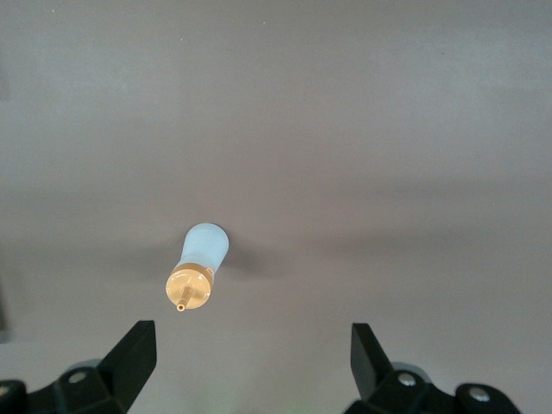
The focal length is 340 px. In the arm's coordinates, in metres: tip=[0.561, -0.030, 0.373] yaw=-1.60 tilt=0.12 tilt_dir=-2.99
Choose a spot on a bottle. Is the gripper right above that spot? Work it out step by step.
Bottle: pixel (191, 280)
Going straight down, the gripper lands at: (263, 191)
Error right in the picture ≈ -0.085 m
Error up in the picture ≈ -0.075 m
Picture right, in the arm's axes = (cos(yaw), sin(yaw)) = (cos(-1.60), sin(-1.60)) = (-0.029, -1.000)
Picture up, in the arm's axes = (-sin(yaw), cos(yaw)) = (1.000, -0.029)
Move = error right · picture right + error up · picture up = -0.085 · (-0.029, -1.000) + (-0.075) · (1.000, -0.029) = (-0.073, 0.087) m
Target = tip + move = (0.561, -0.030) + (-0.073, 0.087) = (0.488, 0.057) m
Length of the move = √((-0.073)² + 0.087²) = 0.114 m
Lined up (within 0.02 m)? 0.114 ≥ 0.02, so no
